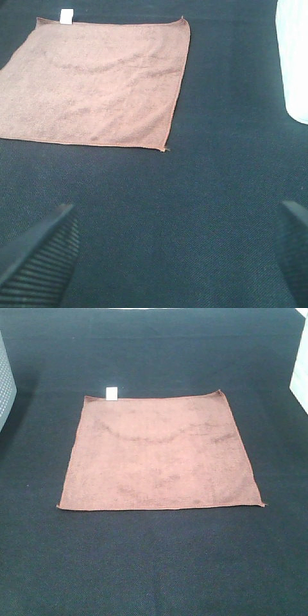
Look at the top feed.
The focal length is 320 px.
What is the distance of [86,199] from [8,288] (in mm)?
350

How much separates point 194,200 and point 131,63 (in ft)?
0.99

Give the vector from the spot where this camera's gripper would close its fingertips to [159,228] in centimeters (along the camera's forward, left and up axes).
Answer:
(26.4, 0.1, -6.1)

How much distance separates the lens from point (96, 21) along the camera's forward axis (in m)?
0.68

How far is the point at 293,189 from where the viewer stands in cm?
39.8

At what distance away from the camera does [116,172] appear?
1.447 feet

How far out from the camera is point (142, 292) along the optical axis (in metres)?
0.34

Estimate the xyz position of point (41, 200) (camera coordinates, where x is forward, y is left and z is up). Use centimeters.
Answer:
(42.6, 14.3, -5.9)

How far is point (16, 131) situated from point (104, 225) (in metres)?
0.22

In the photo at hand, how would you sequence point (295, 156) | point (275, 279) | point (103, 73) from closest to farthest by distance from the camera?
1. point (275, 279)
2. point (295, 156)
3. point (103, 73)

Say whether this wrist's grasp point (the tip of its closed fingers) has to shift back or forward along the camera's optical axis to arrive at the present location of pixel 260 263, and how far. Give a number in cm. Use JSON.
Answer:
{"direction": "forward", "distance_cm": 22.7}

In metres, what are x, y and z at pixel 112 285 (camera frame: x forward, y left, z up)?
(0.353, 0.043, -0.139)

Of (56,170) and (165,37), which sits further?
(165,37)

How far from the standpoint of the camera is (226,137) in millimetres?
460

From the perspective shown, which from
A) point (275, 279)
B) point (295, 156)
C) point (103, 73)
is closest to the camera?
point (275, 279)

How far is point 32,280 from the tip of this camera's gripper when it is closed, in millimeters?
52

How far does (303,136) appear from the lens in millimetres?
447

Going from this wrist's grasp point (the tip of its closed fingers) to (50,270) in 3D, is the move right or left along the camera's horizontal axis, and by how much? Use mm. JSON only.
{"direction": "left", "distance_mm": 38}

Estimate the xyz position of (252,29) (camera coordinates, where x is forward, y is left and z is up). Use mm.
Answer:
(615, -193, 245)

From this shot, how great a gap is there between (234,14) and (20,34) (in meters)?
0.44

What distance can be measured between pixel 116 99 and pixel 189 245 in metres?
0.27

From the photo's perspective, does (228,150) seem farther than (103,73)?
No

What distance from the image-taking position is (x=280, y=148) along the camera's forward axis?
43.8 centimetres

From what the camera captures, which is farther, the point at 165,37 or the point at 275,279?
the point at 165,37

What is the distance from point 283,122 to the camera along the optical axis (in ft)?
1.52

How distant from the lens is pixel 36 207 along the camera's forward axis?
1.379ft

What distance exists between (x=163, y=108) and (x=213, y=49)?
17.4cm
